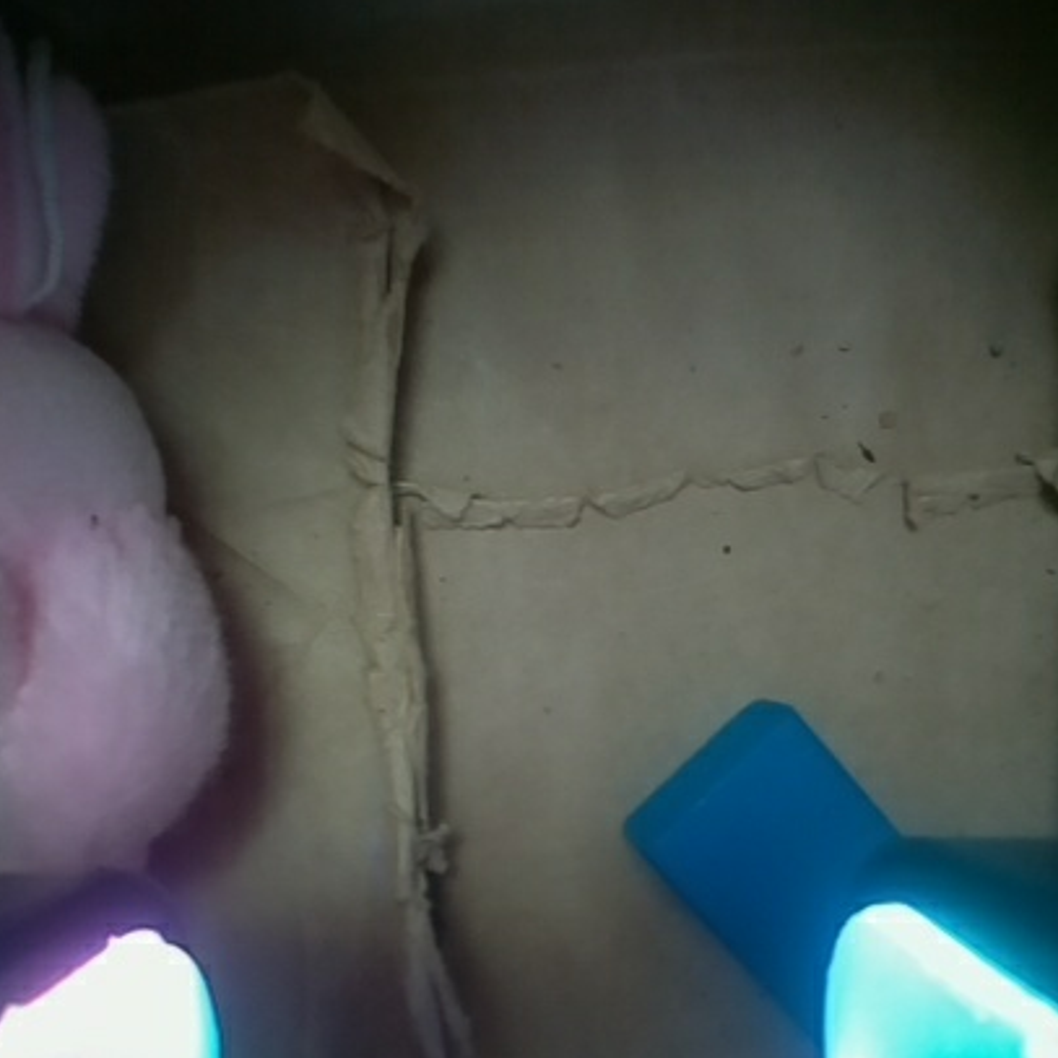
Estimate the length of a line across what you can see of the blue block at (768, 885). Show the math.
Physical span ≈ 2.9 cm
Endpoints: (716, 935), (865, 794)
Span in pixels = √((865 - 716)² + (935 - 794)²) = 205 px
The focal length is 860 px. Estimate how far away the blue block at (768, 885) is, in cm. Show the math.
Distance from the camera = focal length × physical span / span in pixels = 860 × 2.9 / 205 = 12.2 cm
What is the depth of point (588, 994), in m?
0.13
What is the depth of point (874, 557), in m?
0.13
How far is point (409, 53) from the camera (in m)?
0.12
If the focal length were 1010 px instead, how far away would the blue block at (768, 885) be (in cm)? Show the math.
Distance from the camera = focal length × physical span / span in pixels = 1010 × 2.9 / 205 = 14.3 cm
